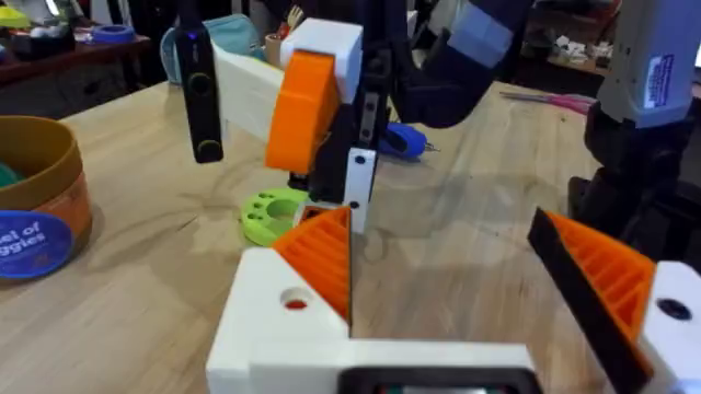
the spot at (249, 258) depth estimate (mm) = 150
the spot at (151, 328) depth (mm) = 315
distance to the spot at (116, 251) minus distance to the spot at (366, 149) (mm) = 103
measured distance the spot at (249, 258) to the spot at (457, 321) (mm) = 254
